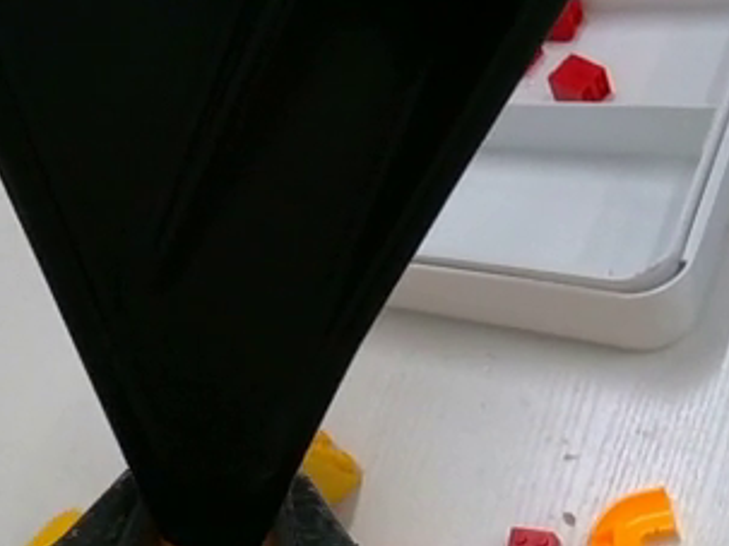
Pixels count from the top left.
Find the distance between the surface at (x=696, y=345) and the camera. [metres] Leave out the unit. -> 0.371
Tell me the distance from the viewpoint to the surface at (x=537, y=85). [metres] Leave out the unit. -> 0.459
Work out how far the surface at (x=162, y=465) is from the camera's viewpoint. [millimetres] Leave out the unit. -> 108
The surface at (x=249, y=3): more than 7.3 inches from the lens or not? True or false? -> false
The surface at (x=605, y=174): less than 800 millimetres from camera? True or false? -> true
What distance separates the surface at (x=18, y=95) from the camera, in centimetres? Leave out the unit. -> 9.2
